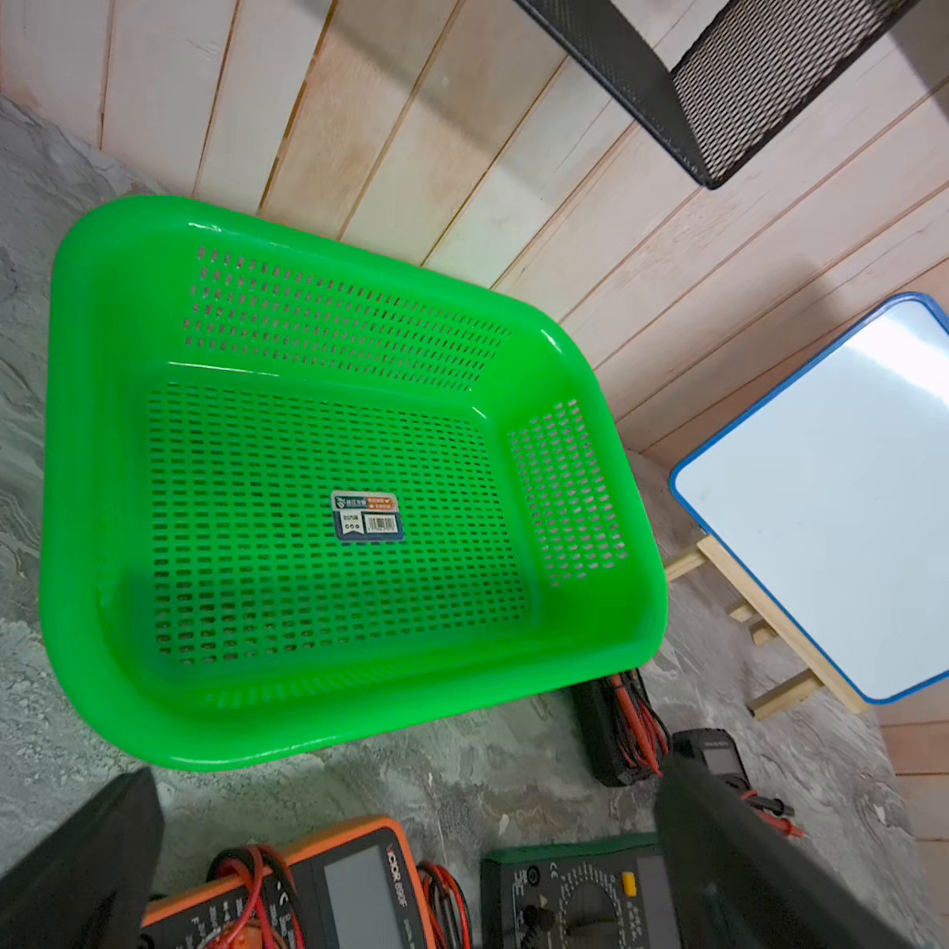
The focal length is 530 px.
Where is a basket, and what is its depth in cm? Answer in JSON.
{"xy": [336, 732], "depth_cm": 22.0}
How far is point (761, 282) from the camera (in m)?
0.451
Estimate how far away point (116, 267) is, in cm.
26.7
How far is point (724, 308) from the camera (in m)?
0.473
